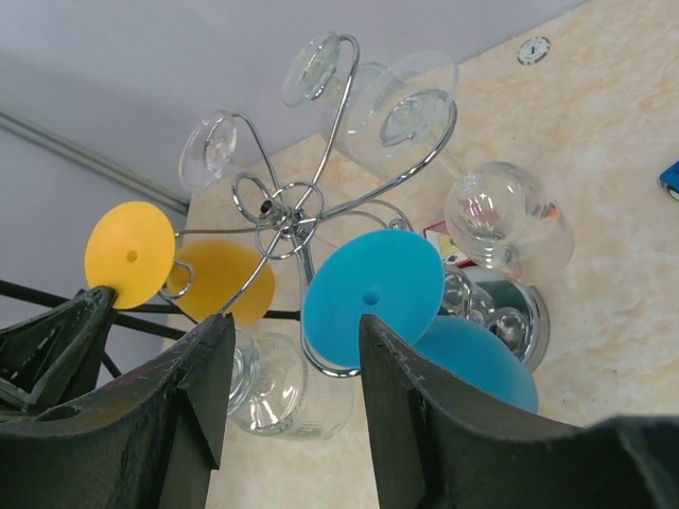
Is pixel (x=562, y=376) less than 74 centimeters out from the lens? Yes
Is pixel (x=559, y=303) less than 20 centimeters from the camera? No
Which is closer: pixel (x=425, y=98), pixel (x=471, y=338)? Pixel (x=425, y=98)
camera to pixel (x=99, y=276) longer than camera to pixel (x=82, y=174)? No
